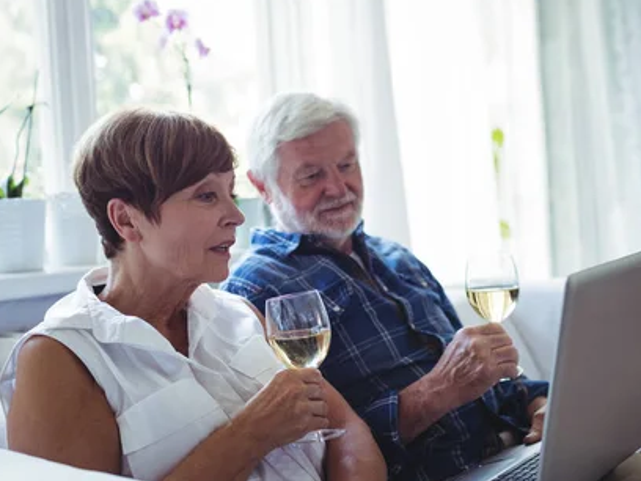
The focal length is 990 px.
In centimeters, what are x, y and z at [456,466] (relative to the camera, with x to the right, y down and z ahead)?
(25, 41, 179)

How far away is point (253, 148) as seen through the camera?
211 cm

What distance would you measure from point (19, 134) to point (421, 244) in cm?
144

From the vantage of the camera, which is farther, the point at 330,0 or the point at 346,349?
the point at 330,0

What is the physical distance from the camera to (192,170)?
1505mm

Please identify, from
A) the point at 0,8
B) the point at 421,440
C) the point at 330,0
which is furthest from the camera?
the point at 330,0

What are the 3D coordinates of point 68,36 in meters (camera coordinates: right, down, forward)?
(-0.61, -0.50, 2.42)

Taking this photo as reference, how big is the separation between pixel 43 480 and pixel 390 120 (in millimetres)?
1949

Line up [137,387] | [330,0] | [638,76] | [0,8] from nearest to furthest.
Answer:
[137,387] → [0,8] → [330,0] → [638,76]

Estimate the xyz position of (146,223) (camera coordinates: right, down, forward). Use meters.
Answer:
(-0.26, -0.03, 1.51)

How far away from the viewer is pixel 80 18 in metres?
2.44

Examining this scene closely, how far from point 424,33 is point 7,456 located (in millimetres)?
2336

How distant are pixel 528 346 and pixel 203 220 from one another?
3.83ft

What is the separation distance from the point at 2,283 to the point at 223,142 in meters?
0.72

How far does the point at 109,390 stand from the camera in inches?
54.2

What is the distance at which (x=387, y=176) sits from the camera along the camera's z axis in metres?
2.89

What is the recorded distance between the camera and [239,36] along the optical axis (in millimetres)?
2950

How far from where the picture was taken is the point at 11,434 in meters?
1.32

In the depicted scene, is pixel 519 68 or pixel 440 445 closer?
pixel 440 445

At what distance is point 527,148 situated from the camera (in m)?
3.69

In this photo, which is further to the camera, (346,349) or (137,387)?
(346,349)

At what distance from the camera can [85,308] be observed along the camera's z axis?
1420 millimetres

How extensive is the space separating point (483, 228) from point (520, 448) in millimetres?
1614
